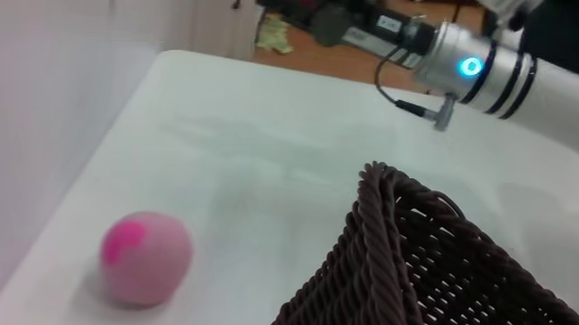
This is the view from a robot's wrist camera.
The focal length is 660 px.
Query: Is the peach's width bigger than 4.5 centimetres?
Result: yes
